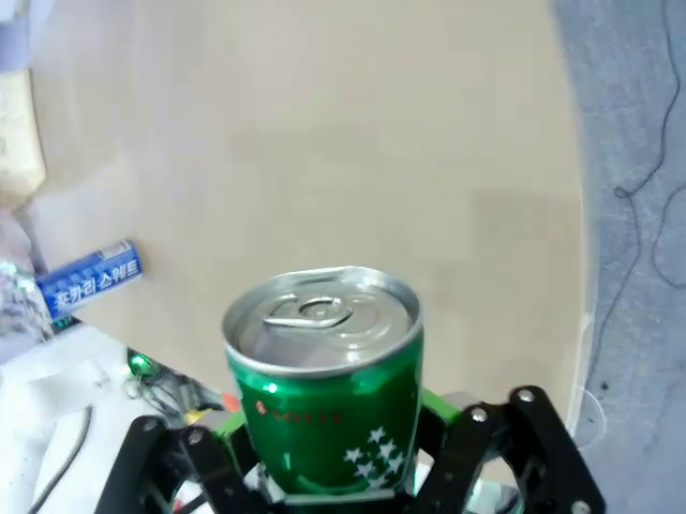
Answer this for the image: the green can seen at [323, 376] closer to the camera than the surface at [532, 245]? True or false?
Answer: True.
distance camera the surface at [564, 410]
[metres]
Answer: Depth: 0.193 metres.
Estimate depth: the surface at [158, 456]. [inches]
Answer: Somewhere near 3.5 inches.
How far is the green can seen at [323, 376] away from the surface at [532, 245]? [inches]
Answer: About 5.4 inches apart.
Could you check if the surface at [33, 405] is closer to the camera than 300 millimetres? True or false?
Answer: False.
